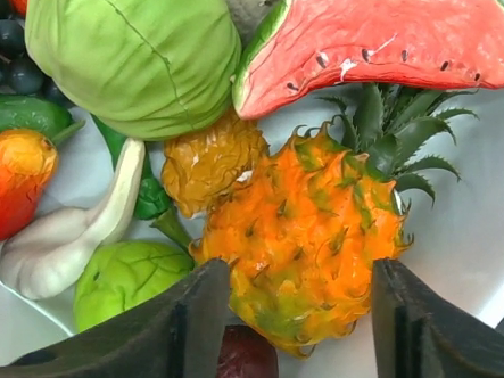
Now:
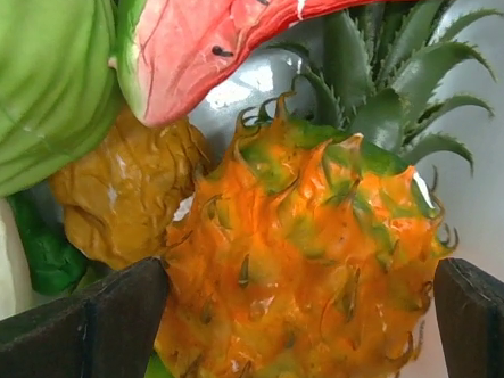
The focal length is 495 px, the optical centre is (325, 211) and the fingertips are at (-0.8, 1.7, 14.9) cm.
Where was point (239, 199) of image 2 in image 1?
[286, 171]
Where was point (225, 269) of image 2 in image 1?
[268, 207]
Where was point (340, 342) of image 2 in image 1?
[326, 270]
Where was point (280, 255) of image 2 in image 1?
[304, 206]
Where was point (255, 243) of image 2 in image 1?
[290, 196]
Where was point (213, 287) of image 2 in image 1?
[257, 217]
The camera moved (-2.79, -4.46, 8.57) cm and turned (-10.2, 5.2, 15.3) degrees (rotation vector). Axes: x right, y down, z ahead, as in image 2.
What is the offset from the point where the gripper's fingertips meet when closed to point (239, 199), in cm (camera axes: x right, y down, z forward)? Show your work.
Match in image 1: (286, 171)
Lens distortion: small
Corrected for the turn = (286, 171) rotated by (10.2, -5.2, -15.3) degrees = (217, 99)
Disparity in y = 99 − 199 = -100 px
Pixels from centre = 99 − 211 = -112 px
Depth = (focal length × move down − pixels from centre × move ahead) ÷ disparity = (495 × (-4.46) − (-112) × 8.57) ÷ (-100) = (-2207.7 − (-959.84)) ÷ (-100) = -1247.86 ÷ (-100) = 12.5 cm
Right of the camera = (x − centre x) × depth ÷ focal length = (239 − 325) × 12.5 ÷ 495 = -2.2 cm
Down from the camera = (y − centre y) × depth ÷ focal length = (199 − 211) × 12.5 ÷ 495 = -0.3 cm
Offset = (right, down, depth) − fingertips = (-2.2, -0.3, 12.5) − (-0.8, 1.7, 14.9) = (-1.4, -2.0, -2.4) cm
Is that point where the fingertips would close? no
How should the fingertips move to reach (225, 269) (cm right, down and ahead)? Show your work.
Match in image 1: (268, 207)
Lens distortion: small
Corrected for the turn = (268, 207) rotated by (10.2, -5.2, -15.3) degrees = (210, 140)
Disparity in y = 140 − 269 = -129 px
Pixels from centre = 140 − 211 = -71 px
Depth = (focal length × move down − pixels from centre × move ahead) ÷ disparity = (495 × (-4.46) − (-71) × 8.57) ÷ (-129) = (-2207.7 − (-608.47)) ÷ (-129) = -1599.23 ÷ (-129) = 12.4 cm
Right of the camera = (x − centre x) × depth ÷ focal length = (225 − 325) × 12.4 ÷ 495 = -2.5 cm
Down from the camera = (y − centre y) × depth ÷ focal length = (269 − 211) × 12.4 ÷ 495 = 1.5 cm
Offset = (right, down, depth) − fingertips = (-2.5, 1.5, 12.4) − (-0.8, 1.7, 14.9) = (-1.7, -0.2, -2.5) cm
Is that point where the fingertips would close? no
